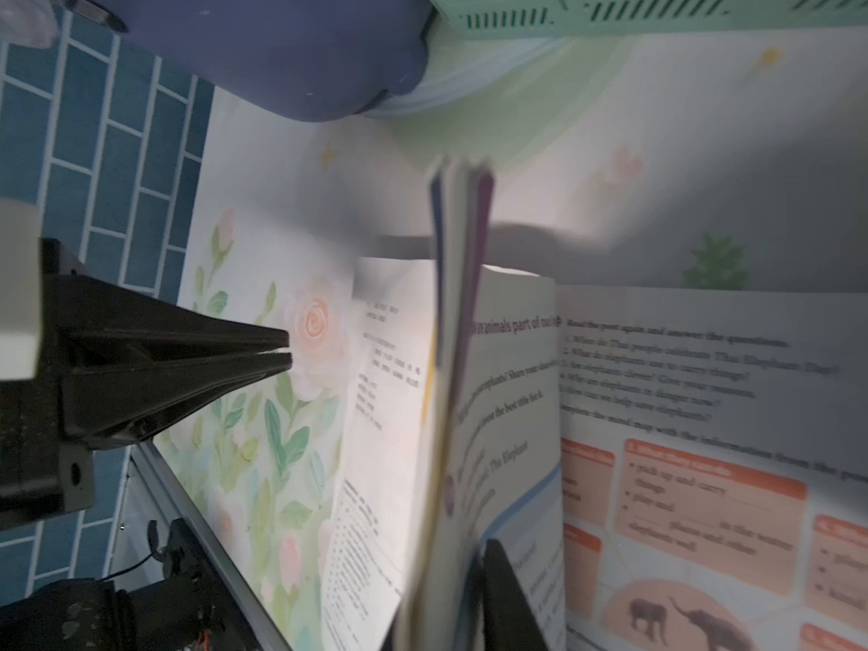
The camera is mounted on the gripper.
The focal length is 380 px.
Scanning the camera image from right to left, does the book at (x=712, y=460) show up later than the gripper?

no

Would cropping away the right half of this picture keep the book at (x=712, y=460) in view?

no

Relative to the textbook page at (x=772, y=448), is steering to the right a move away from or toward it?

toward

